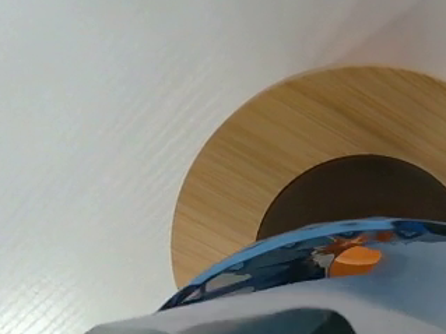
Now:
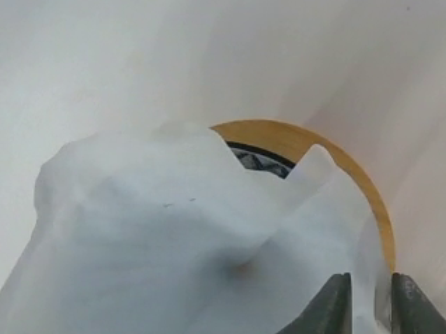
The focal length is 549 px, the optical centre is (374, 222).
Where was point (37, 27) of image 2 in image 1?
out of view
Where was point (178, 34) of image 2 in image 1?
out of view
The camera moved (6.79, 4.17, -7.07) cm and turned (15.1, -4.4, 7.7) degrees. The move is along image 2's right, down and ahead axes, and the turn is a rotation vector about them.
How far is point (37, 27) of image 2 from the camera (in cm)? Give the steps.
Match in image 1: out of view, so can't triangulate
Estimated depth ~ 35.8 cm
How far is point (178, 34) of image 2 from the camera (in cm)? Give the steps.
Match in image 1: out of view, so can't triangulate
Estimated depth ~ 36.2 cm
